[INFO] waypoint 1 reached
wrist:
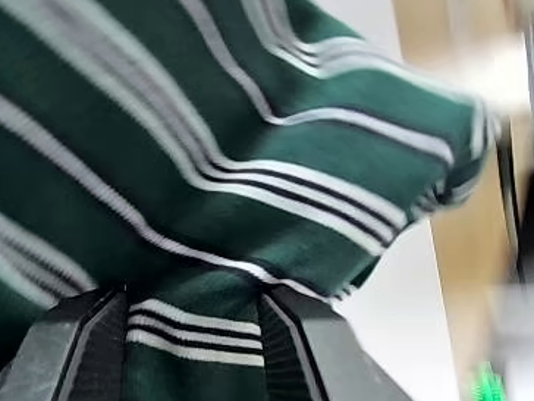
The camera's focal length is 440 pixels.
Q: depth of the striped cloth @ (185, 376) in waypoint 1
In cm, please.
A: 9.2
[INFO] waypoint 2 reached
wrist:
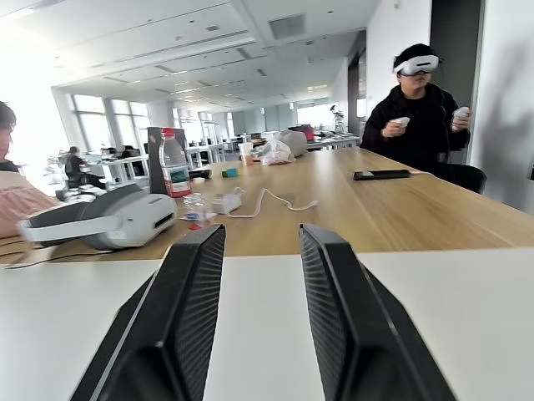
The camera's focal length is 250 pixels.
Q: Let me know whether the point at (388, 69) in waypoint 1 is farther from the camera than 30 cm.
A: Nope
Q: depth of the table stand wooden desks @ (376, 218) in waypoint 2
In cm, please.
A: 47.5
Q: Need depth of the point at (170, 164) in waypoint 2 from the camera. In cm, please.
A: 69.4
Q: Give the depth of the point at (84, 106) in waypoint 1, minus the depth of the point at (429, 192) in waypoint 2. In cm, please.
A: -49.9
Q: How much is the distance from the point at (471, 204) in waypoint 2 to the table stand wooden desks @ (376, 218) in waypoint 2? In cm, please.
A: 17.9
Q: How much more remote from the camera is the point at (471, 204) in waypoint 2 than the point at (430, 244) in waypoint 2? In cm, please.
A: 12.0
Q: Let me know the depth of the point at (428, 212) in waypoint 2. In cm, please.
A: 47.1
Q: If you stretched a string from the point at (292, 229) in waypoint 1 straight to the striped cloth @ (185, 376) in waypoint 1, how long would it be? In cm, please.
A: 4.2
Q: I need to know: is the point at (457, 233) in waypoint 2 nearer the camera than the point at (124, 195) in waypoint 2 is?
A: Yep
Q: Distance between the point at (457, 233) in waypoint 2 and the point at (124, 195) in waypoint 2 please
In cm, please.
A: 56.6
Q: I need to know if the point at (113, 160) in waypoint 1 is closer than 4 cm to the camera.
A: Nope
